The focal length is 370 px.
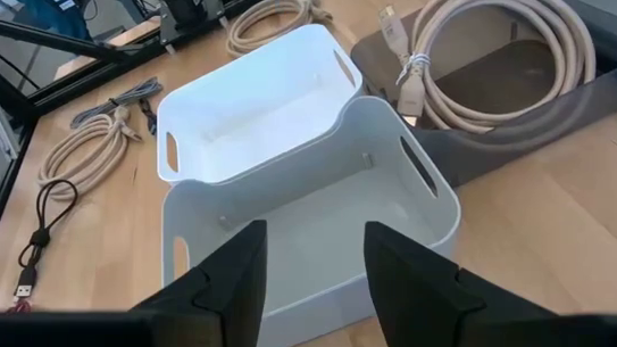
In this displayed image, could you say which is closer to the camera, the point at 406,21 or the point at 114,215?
the point at 406,21

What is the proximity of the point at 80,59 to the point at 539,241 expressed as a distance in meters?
0.865

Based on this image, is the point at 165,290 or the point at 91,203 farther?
the point at 91,203

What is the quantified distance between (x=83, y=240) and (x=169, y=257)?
22.9 centimetres

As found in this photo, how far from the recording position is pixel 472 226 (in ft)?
0.947

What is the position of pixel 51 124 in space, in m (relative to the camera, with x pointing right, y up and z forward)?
(-0.464, 0.088, 0.635)

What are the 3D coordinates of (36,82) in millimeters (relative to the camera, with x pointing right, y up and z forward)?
(-582, 195, 751)

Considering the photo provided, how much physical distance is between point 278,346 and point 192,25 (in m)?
0.565

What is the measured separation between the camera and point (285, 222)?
1.114 ft

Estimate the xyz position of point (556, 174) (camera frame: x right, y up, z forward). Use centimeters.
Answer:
(19.0, -0.1, 29.4)

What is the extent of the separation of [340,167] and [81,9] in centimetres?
207.5

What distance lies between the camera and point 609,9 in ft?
1.015

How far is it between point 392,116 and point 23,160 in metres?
0.629

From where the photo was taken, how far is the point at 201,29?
24.98 inches

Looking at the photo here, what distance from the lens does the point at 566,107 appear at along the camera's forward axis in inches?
10.89

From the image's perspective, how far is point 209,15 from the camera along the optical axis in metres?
0.635

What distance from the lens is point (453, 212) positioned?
0.219 m

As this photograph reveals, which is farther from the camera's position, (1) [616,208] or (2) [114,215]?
(2) [114,215]

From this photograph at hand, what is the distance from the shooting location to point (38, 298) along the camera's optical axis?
15.14 inches

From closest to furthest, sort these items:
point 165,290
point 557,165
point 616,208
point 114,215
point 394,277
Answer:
point 165,290 < point 394,277 < point 616,208 < point 557,165 < point 114,215

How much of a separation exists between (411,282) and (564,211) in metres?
0.255

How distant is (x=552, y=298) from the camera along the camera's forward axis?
0.800ft

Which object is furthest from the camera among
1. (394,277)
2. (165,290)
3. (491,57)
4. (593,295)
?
(491,57)
